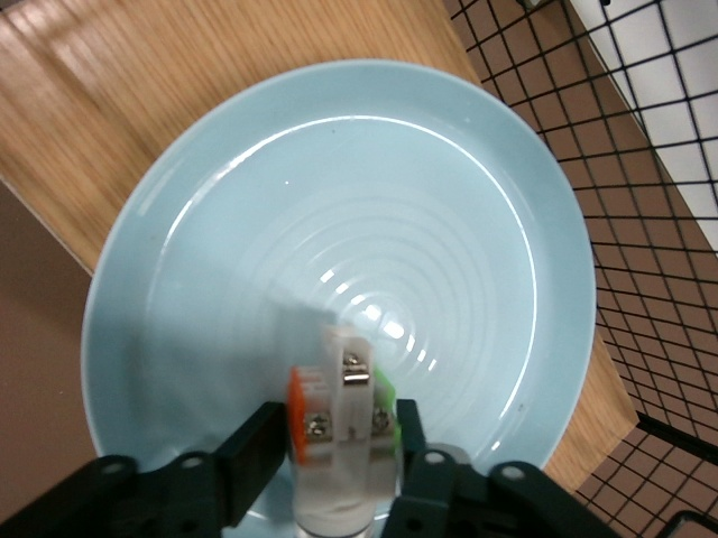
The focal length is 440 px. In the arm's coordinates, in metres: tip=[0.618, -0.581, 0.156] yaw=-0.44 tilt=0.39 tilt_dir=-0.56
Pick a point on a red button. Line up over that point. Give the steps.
Red button: at (297, 413)
Spot straight below the gripper: (335, 438)
Error right in the image: about -0.020 m
Error up in the image: about 0.027 m
Image right, in the arm's axes = (cos(yaw), sin(yaw)) = (cos(-0.44), sin(-0.44)) = (0.905, -0.426)
Image up, in the arm's axes = (-sin(yaw), cos(yaw)) = (0.426, 0.905)
Move = error right * image right + error up * image up = -0.020 * (0.905, -0.426) + 0.027 * (0.426, 0.905) = (-0.007, 0.033) m
Target = tip + move = (0.618, -0.581) + (-0.007, 0.033) = (0.611, -0.548) m
Distance to move = sqrt((-0.007)^2 + 0.033^2) = 0.034 m
Lined up before moving (within 0.02 m)? 0.034 >= 0.02, so no
